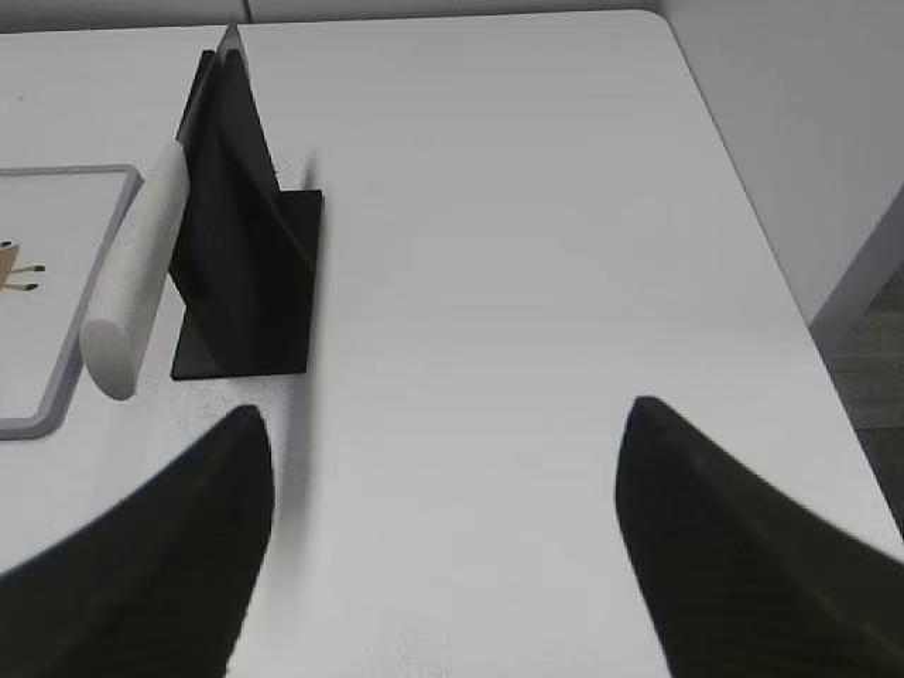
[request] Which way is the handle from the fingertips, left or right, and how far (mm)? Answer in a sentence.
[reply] Measured left/right from the fingertips, the handle sits 114 millimetres left.
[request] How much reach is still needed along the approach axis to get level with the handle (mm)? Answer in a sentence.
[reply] The approach depth from the fingertips to the handle is about 145 millimetres.
